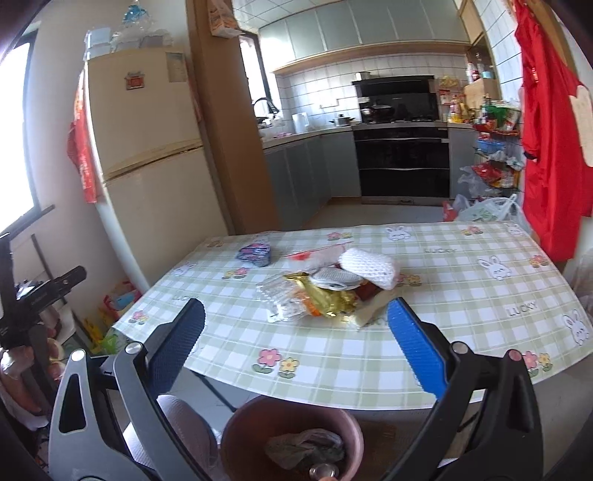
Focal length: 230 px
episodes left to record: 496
Prompt: How much further away from here is point [339, 92] than the point at [463, 296] (m)?
Response: 1.90m.

Prompt: Please determine how far apart point [298, 123] and the point at [463, 296] are. Answer in m.
Response: 2.65m.

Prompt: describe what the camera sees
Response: A gripper's two jaws are in front of a table with a checked cloth and a pile of wrappers and packaging, with a bin below and a kitchen with a fridge and grey cabinets behind.

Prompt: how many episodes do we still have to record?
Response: There are 496 episodes left to record.

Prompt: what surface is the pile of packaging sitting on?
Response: It's on a table covered with a green and white checked cloth with flowers and bunnies.

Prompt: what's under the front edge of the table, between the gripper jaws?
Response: a brownish bin with a plastic bag in it

